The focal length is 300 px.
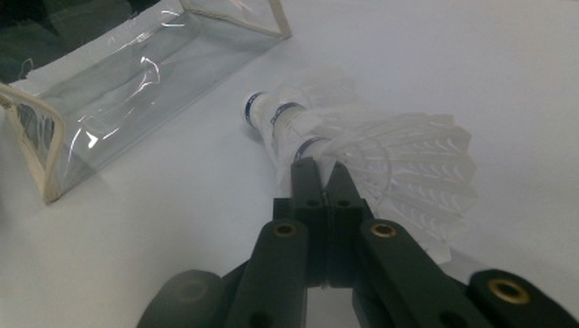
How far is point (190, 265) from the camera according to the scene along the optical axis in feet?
0.508

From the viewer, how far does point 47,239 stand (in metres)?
0.192

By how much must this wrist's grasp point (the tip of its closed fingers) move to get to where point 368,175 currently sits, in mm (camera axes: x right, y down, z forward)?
(27, -1, 22)

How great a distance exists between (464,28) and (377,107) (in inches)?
4.34

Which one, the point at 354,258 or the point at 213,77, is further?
the point at 213,77

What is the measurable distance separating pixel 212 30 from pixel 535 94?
0.310 meters

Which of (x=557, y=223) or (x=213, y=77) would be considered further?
(x=213, y=77)

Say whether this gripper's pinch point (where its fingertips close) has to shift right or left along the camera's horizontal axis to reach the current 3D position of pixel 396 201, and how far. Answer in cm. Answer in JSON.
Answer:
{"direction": "right", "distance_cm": 3.9}

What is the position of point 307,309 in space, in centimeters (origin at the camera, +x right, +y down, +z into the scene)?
(0.8, 6.1, 12.4)

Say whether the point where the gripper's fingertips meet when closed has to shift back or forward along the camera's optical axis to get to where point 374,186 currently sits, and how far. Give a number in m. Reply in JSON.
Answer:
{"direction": "forward", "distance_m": 0.021}

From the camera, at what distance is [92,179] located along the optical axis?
0.221 m

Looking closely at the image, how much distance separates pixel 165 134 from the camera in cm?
23.6

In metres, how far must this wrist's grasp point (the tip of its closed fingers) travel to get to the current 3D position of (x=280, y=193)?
0.051

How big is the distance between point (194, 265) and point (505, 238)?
14.7 cm

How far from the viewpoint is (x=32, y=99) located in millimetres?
177

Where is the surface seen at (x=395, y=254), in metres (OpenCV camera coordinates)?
(0.023, 0.020, 0.063)

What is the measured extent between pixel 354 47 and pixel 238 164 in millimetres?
144

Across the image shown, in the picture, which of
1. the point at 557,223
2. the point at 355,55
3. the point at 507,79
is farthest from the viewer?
the point at 355,55

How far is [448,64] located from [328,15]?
5.55 inches

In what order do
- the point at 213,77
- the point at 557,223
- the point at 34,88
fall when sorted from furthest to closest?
the point at 34,88 → the point at 213,77 → the point at 557,223

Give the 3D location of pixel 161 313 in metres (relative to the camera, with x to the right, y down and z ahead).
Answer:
(-0.022, 0.026, 0.050)

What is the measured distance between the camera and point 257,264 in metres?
0.060

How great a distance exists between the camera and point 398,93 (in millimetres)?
202

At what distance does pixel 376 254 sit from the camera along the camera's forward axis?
6.4 centimetres

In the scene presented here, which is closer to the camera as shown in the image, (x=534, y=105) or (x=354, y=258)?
(x=354, y=258)

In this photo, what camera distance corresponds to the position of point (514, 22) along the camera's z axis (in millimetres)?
220
